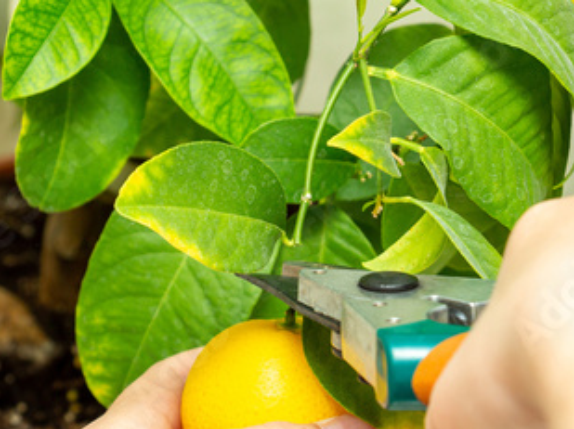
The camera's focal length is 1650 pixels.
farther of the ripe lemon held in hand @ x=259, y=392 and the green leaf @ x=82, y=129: the green leaf
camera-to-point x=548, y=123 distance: 64.2 cm
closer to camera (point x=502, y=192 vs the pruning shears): the pruning shears
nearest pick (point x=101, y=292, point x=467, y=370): point x=467, y=370
